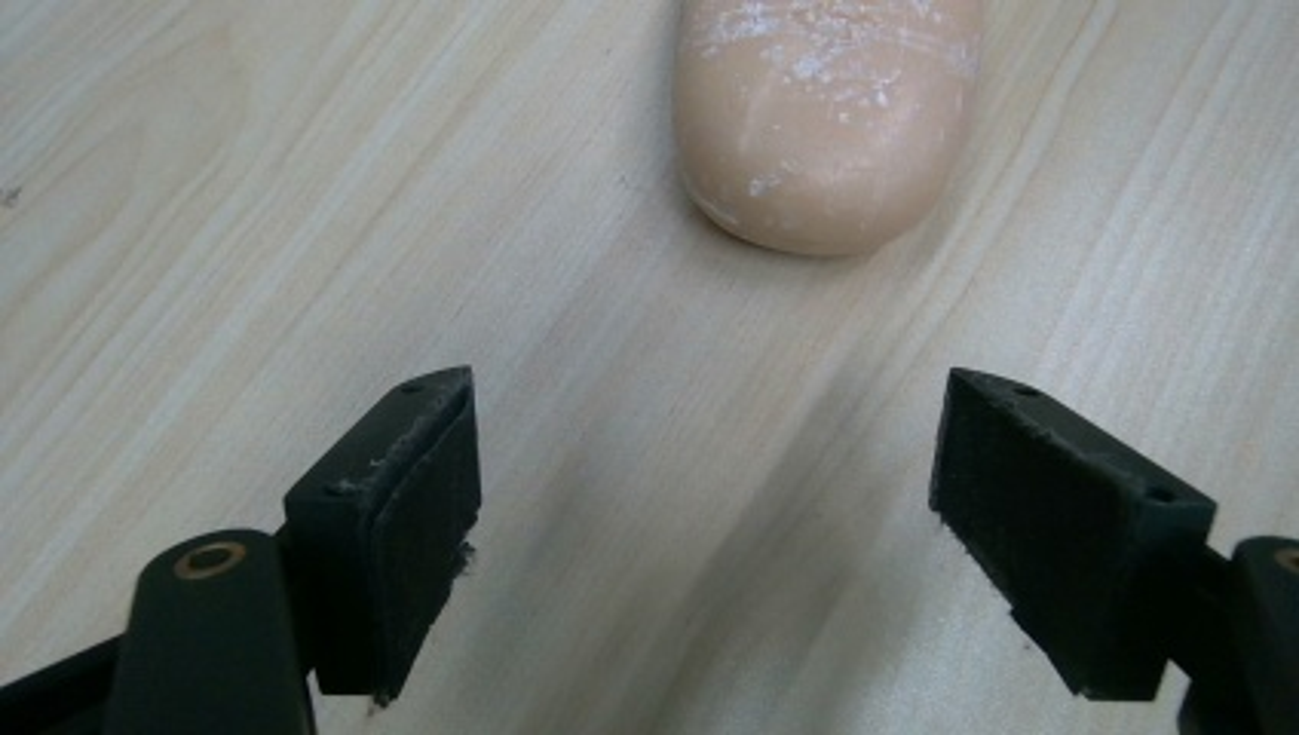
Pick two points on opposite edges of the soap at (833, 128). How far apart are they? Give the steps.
True size ≈ 5.3 cm
Edges: (675, 128), (966, 128)
Apparent size = 966 − 675 = 291 px
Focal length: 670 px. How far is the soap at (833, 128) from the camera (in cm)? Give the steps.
Distance = focal length × true size / apparent size = 670 × 5.3 / 291 = 12.2 cm
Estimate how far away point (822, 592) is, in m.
0.12
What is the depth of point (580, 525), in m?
0.13
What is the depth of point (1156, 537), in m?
0.06
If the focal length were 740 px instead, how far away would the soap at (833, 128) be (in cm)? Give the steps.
Distance = focal length × true size / apparent size = 740 × 5.3 / 291 = 13.5 cm
